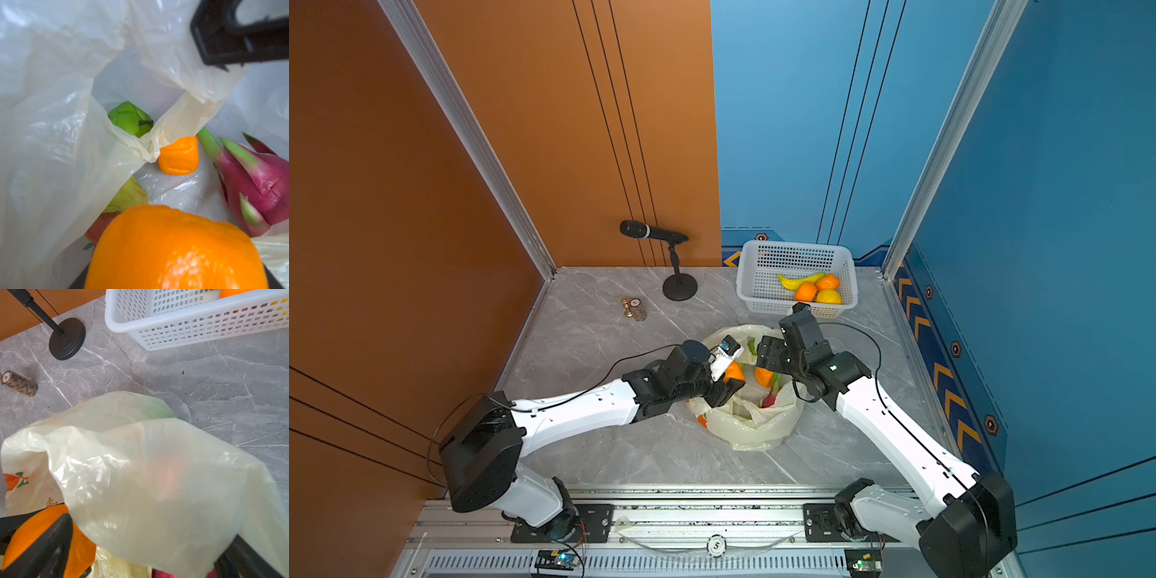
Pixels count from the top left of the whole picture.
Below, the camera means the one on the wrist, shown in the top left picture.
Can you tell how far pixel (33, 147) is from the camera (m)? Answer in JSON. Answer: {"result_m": 0.077}
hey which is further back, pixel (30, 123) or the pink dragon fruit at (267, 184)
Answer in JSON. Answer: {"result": "pink dragon fruit at (267, 184)"}
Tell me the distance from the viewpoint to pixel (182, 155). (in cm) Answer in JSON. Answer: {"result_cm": 20.5}
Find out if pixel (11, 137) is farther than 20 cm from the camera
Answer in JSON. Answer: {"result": false}
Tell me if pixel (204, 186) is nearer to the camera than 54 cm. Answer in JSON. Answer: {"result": true}
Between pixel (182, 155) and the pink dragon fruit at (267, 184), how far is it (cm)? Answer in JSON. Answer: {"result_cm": 9.6}
